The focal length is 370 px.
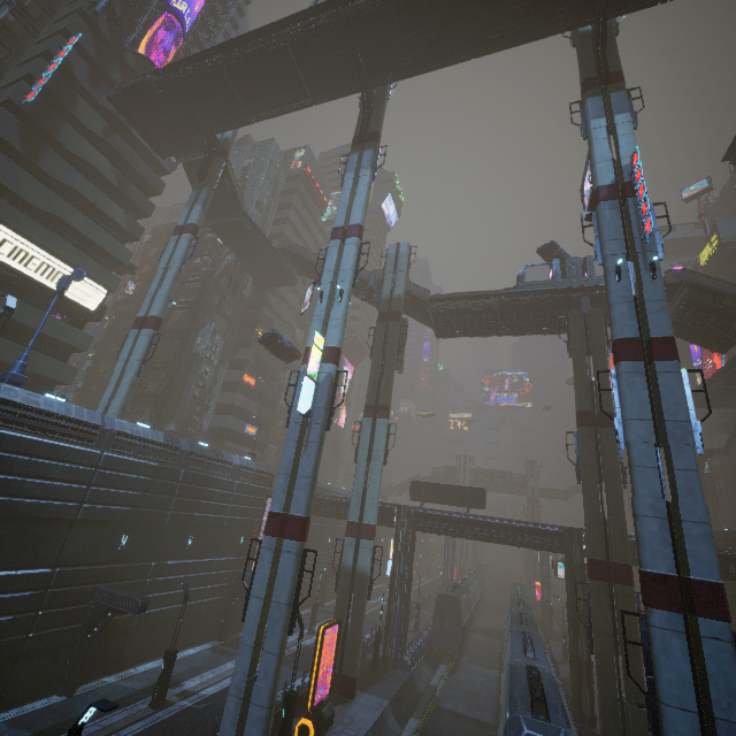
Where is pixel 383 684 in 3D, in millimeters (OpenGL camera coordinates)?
(1091, -22263, -25859)

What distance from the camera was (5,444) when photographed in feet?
55.9

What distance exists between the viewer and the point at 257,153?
55125 millimetres

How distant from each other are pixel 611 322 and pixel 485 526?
20900 mm

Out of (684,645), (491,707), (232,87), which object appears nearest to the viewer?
(684,645)

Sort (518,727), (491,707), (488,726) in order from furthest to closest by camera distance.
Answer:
(491,707)
(488,726)
(518,727)

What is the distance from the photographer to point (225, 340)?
158 ft

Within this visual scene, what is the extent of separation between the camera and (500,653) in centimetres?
4066

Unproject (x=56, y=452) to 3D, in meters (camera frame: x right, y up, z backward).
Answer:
(-16.06, -4.36, -19.00)

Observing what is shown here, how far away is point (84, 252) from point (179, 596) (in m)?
29.4

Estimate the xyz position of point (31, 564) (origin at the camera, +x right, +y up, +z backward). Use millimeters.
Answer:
(-16582, -9666, -18141)

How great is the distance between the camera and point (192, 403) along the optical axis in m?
41.0

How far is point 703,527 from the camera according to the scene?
12.6 meters

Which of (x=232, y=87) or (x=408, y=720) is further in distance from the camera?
(x=232, y=87)

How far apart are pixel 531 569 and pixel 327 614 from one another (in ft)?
162

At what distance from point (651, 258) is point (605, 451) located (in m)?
12.5

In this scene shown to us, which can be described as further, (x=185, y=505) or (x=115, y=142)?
(x=115, y=142)

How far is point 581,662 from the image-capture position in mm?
25484

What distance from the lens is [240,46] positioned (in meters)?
27.6

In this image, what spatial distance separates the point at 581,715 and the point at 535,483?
57.6 metres

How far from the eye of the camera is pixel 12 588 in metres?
17.2

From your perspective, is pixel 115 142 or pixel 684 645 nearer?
pixel 684 645

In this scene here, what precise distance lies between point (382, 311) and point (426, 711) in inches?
1164
